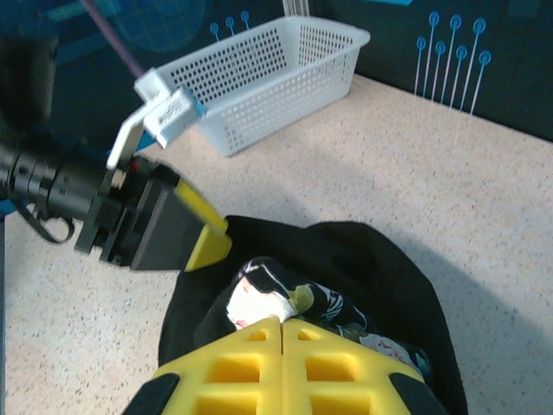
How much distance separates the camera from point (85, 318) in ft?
1.287

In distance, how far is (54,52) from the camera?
0.657 ft

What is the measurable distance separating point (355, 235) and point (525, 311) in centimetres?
16.9

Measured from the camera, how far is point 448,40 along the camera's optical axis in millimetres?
503

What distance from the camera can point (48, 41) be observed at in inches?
7.60

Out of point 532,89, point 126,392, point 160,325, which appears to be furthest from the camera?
point 532,89

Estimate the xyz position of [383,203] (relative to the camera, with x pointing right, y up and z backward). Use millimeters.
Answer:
(134, 9, -430)

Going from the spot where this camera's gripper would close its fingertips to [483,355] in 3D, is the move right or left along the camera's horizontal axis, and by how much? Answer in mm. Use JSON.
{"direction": "right", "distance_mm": 174}

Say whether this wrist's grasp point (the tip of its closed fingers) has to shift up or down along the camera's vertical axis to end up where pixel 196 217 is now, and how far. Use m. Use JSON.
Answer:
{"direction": "up", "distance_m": 0.030}

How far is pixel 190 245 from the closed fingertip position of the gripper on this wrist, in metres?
0.148

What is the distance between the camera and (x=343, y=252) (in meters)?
0.289

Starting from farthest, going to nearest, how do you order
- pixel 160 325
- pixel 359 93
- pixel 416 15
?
1. pixel 359 93
2. pixel 416 15
3. pixel 160 325

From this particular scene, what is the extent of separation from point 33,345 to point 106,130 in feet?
1.437

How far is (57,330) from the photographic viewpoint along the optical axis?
0.388 meters

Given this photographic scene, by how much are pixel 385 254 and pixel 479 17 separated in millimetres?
386

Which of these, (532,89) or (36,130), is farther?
(532,89)

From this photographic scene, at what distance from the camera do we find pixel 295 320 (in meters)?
0.088

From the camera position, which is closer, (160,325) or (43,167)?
(43,167)

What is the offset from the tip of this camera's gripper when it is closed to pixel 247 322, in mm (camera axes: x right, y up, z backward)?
(-10, 2, -7)

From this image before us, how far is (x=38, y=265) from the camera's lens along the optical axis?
473 mm

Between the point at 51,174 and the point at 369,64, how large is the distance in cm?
61.1

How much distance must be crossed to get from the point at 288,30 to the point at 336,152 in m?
0.363

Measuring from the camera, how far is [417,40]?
54.4 cm

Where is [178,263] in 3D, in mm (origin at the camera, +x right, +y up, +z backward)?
(-67, -35, -229)

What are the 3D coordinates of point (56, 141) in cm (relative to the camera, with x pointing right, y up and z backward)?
(-15.3, 4.8, -23.2)

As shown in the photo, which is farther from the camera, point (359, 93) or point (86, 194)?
point (359, 93)

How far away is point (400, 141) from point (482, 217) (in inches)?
6.96
